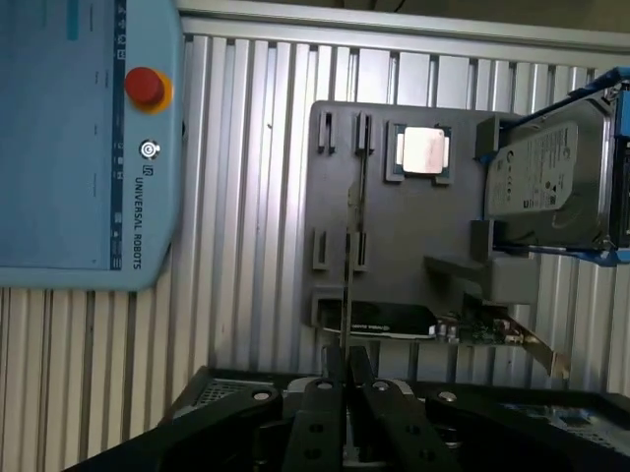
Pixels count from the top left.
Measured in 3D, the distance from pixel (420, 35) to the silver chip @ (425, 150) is 4.9 in.
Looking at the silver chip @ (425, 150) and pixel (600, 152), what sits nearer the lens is pixel (600, 152).
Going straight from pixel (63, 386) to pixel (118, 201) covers 7.7 in.
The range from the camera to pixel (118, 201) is 13.3 in.
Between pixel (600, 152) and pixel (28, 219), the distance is 17.4 in.
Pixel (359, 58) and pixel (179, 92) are 6.9 in apart.
